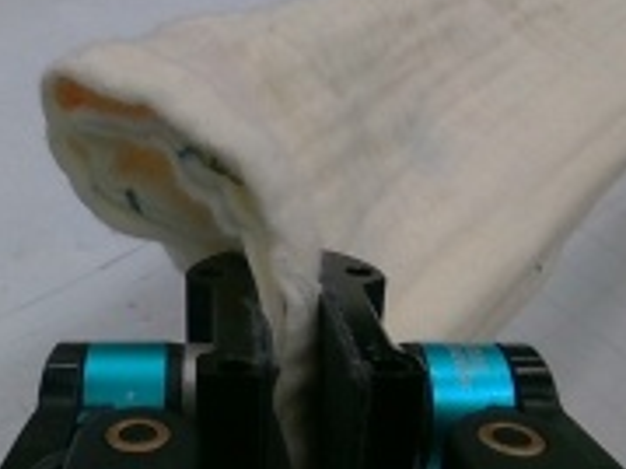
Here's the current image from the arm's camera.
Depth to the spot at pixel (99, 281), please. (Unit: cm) 23.4 centimeters
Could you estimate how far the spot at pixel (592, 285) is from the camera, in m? 0.268 meters
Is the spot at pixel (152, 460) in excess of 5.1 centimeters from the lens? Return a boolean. true
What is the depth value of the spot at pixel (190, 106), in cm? 9.7 centimeters
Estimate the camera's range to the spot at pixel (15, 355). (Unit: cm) 20.9 centimeters
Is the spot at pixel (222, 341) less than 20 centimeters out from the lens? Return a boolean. true
